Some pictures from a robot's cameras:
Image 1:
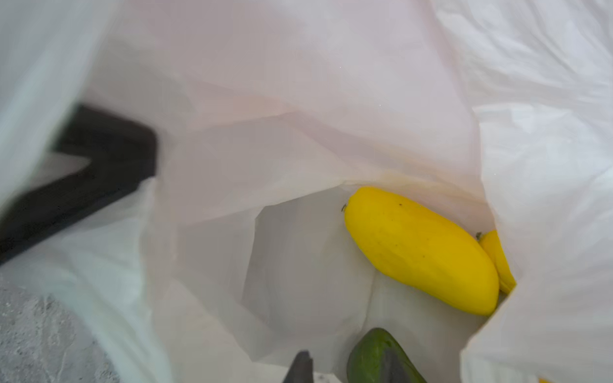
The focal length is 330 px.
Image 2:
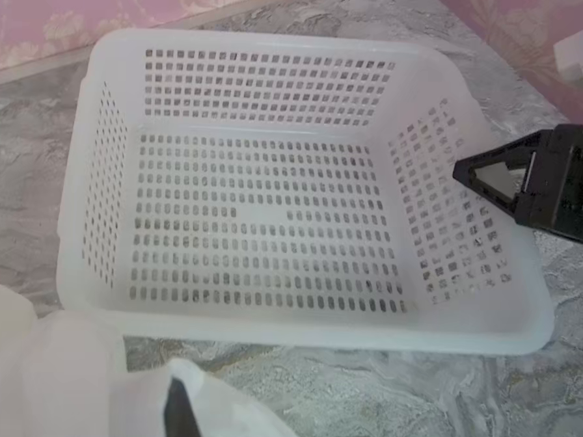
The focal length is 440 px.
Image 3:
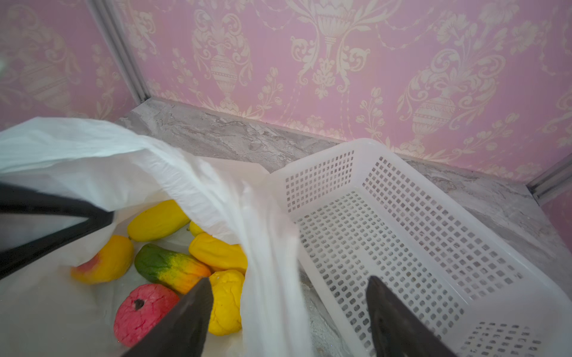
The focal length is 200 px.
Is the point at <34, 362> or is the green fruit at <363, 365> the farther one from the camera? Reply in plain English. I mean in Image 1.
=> Out of the point at <34, 362> and the green fruit at <363, 365>, the one further from the camera is the point at <34, 362>.
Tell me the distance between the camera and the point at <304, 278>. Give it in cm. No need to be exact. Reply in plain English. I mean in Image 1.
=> The camera sees the point at <304, 278> at a depth of 26 centimeters.
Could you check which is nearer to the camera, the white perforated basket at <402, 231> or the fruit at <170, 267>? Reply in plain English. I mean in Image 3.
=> Comparing the white perforated basket at <402, 231> and the fruit at <170, 267>, the smaller distance from the camera belongs to the fruit.
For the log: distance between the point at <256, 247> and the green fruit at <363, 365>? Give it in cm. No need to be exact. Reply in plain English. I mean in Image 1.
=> The actual distance between the point at <256, 247> and the green fruit at <363, 365> is close to 12 centimeters.
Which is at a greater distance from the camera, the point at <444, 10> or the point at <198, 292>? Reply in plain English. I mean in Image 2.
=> Of the point at <444, 10> and the point at <198, 292>, the one farther from the camera is the point at <444, 10>.
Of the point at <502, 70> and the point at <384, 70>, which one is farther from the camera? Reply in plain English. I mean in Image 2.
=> Between the point at <502, 70> and the point at <384, 70>, the one that lies farther from the camera is the point at <502, 70>.
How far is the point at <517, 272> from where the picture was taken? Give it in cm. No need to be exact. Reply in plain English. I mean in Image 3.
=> The point at <517, 272> lies at roughly 27 centimeters from the camera.
